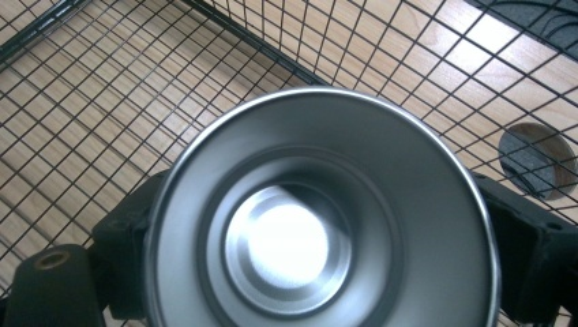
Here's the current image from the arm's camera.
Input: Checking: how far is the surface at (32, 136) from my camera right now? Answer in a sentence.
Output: The surface at (32, 136) sits about 16.1 cm away.
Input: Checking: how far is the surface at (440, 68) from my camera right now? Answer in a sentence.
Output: The surface at (440, 68) sits about 19.3 cm away.
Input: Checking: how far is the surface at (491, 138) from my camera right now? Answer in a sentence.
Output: The surface at (491, 138) sits about 18.4 cm away.
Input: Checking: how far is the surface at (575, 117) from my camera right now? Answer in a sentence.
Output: The surface at (575, 117) sits about 18.8 cm away.
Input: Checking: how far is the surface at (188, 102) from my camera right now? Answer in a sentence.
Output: The surface at (188, 102) sits about 17.4 cm away.
